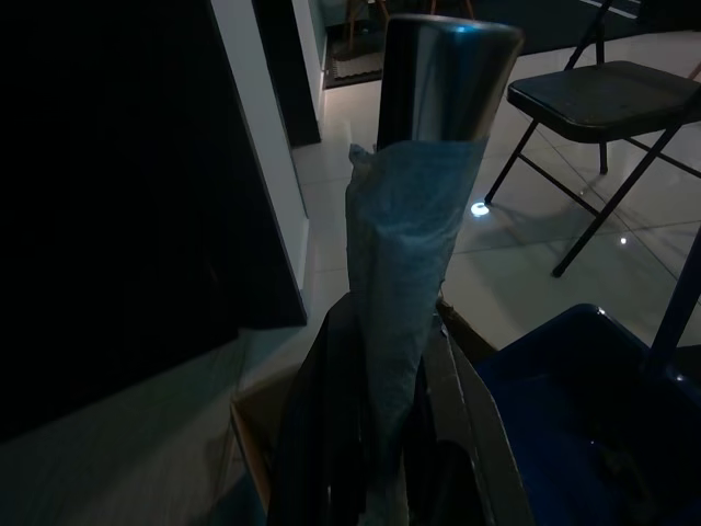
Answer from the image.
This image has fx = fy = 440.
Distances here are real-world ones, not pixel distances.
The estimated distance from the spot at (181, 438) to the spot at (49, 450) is 30.2 cm.
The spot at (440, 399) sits 6.6 cm from the camera.
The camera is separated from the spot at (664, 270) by 108.2 cm.
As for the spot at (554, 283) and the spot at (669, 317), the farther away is the spot at (554, 283).
